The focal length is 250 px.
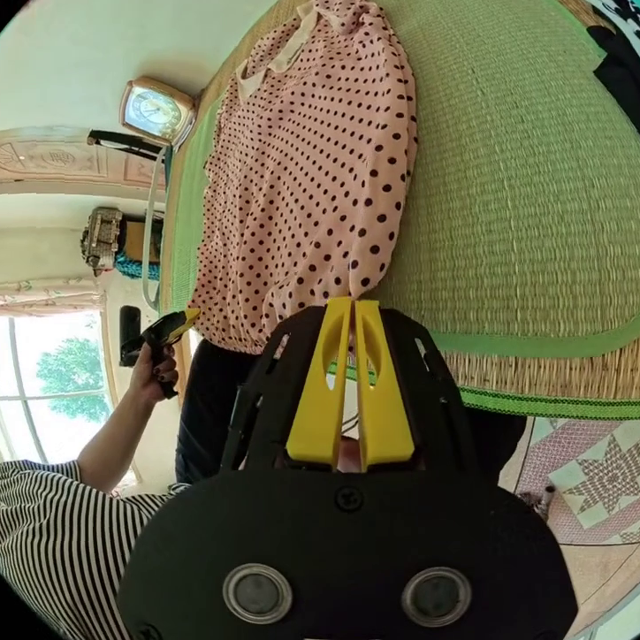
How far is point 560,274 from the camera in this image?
0.088 m

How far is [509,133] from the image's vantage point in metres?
0.094

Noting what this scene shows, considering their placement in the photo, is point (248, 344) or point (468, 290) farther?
point (248, 344)

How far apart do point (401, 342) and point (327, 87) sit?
0.261m

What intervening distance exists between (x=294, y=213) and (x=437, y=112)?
15.2 cm

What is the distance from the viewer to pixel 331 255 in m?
0.184

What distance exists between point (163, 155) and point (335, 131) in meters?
1.103

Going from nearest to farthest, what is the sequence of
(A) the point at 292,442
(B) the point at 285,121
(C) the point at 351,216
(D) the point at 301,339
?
(A) the point at 292,442 < (D) the point at 301,339 < (C) the point at 351,216 < (B) the point at 285,121

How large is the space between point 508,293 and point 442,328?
45mm

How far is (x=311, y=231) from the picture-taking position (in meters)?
0.205

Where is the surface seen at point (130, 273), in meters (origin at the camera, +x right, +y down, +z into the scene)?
(-1.714, -0.384, 1.855)

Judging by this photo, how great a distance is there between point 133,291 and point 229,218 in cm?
243.7

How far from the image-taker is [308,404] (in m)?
0.073

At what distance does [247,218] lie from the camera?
29.5 centimetres

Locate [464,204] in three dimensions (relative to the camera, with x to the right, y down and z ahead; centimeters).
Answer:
(8.7, -7.0, 12.4)

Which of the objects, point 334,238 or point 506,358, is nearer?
point 506,358

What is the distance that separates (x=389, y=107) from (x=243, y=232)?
0.736 ft

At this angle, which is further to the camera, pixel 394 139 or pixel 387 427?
pixel 394 139

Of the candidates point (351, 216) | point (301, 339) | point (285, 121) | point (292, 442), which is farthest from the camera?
point (285, 121)

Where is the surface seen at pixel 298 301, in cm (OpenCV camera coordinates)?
(-1.8, -1.5, 20.3)

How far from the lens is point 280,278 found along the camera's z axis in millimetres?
237

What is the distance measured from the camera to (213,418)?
1.253ft

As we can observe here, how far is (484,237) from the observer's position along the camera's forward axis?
117 millimetres
